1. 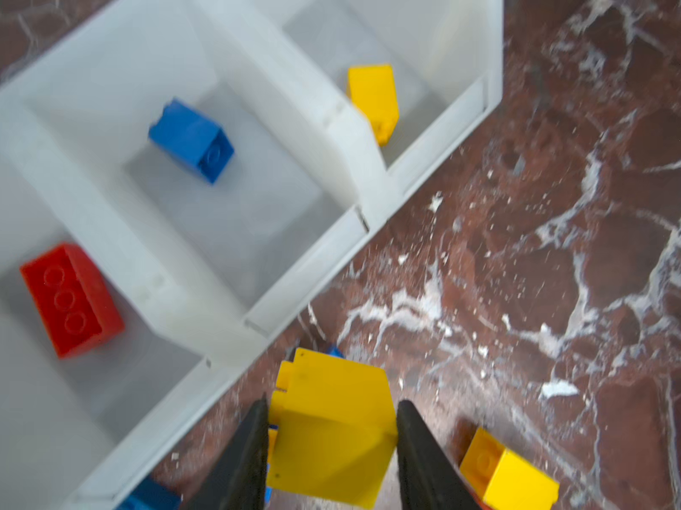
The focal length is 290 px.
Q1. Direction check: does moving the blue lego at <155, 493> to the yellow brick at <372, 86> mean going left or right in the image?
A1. right

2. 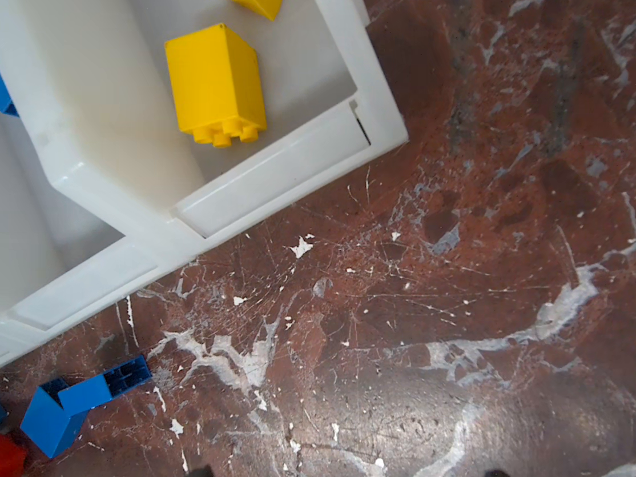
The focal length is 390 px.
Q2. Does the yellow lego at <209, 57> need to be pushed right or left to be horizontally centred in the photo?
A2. right

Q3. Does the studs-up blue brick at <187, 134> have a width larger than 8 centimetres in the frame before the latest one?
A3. No.

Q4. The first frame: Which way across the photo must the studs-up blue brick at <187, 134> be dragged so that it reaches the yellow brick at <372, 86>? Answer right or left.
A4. right

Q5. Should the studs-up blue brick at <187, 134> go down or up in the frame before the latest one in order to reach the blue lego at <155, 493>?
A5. down

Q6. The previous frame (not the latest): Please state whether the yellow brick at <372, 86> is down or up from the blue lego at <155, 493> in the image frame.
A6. up

